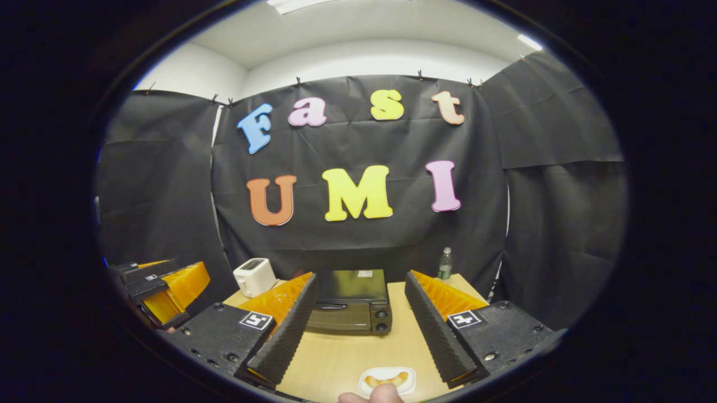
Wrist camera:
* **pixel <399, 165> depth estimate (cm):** 90.6
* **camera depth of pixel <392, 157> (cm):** 90.9
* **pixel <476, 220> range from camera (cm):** 86.5
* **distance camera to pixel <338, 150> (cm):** 90.4
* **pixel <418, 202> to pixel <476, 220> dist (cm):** 38.7
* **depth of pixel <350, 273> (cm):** 60.1
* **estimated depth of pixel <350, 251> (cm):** 90.3
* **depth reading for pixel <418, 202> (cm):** 89.0
